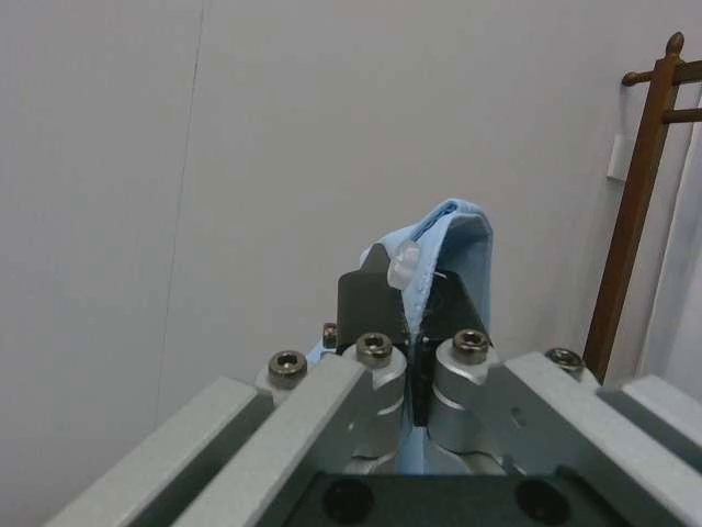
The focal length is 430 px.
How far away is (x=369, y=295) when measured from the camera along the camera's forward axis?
0.161m

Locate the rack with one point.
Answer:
(638, 198)

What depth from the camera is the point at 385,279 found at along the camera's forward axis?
0.561 ft

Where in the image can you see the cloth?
[459,236]
